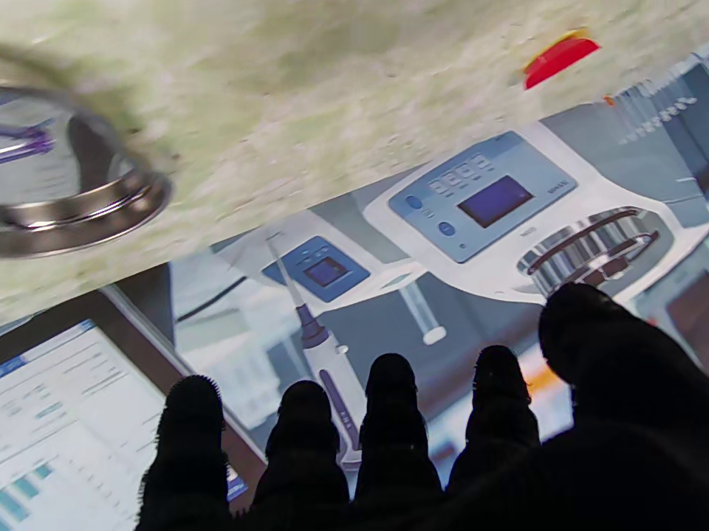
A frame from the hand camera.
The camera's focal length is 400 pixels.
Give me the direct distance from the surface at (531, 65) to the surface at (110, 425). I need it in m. ~0.657 m
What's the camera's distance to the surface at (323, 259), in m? ~0.614 m
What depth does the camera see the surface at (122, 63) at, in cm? ~19.2 cm
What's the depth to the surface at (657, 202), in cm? ~78.7 cm
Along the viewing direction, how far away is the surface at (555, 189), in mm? ~734 mm
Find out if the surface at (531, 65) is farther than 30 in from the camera no
